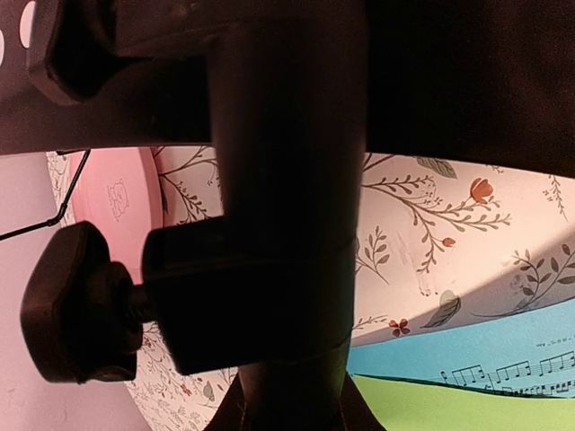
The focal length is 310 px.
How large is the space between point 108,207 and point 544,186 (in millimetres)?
377

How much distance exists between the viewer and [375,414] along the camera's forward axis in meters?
0.176

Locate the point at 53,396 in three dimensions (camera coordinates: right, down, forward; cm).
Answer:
(-42.8, 33.2, 37.1)

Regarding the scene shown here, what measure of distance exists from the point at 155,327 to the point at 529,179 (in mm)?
357

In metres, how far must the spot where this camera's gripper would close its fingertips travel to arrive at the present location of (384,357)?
0.096

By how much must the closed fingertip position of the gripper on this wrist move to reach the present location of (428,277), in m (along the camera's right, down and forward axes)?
(0.072, -0.019, 0.054)

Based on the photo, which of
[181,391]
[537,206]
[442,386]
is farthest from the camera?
[181,391]

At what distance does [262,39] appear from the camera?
3.3 centimetres

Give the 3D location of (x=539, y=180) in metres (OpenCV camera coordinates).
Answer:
(0.117, -0.015, 0.109)

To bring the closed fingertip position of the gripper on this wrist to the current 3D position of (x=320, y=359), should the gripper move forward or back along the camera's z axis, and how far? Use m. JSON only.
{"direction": "back", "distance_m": 0.042}

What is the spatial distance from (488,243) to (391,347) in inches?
3.13

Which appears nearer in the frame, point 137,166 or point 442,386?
point 442,386

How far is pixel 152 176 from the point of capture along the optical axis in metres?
0.227

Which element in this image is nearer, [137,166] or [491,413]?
[491,413]

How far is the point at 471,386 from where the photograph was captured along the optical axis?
0.134m

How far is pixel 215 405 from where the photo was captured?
0.923 feet

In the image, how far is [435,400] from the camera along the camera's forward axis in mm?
149

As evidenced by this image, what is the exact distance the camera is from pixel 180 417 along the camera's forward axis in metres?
0.342

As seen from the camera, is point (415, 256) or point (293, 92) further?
point (415, 256)

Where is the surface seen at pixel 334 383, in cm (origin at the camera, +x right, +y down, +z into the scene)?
(1.0, 3.5, 5.6)

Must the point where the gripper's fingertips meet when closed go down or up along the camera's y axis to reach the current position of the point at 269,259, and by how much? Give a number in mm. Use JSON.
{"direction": "up", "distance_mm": 46}

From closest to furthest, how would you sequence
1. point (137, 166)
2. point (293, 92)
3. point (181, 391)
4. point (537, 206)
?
point (293, 92)
point (537, 206)
point (137, 166)
point (181, 391)

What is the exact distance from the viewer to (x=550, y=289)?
11.2cm

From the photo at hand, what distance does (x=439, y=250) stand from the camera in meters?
0.142

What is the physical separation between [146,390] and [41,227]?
1.215ft

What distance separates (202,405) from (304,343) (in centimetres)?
33.4

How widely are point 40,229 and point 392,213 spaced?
622mm
